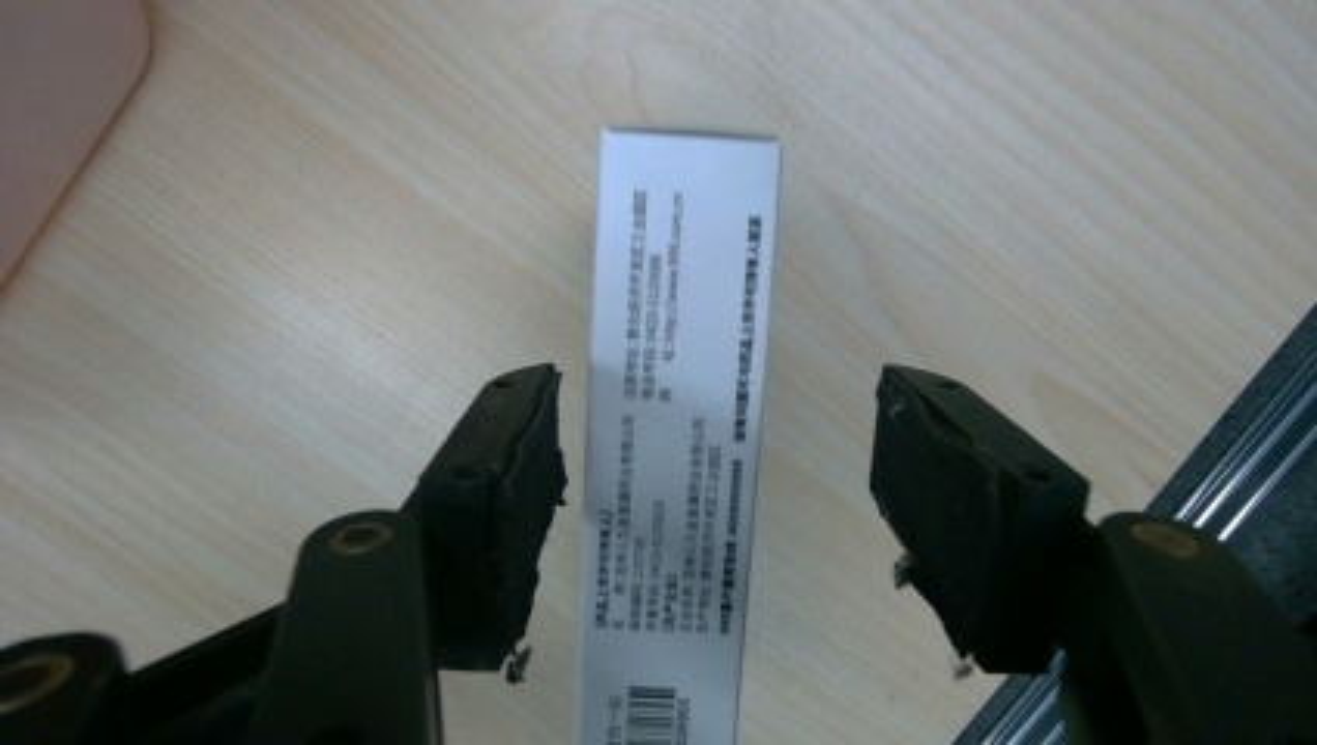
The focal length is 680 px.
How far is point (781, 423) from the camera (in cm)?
20.6
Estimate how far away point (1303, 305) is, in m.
0.208
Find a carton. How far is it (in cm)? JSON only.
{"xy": [684, 311], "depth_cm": 10.5}
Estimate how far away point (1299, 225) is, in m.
0.205
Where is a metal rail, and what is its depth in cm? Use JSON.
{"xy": [1244, 467], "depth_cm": 97.3}
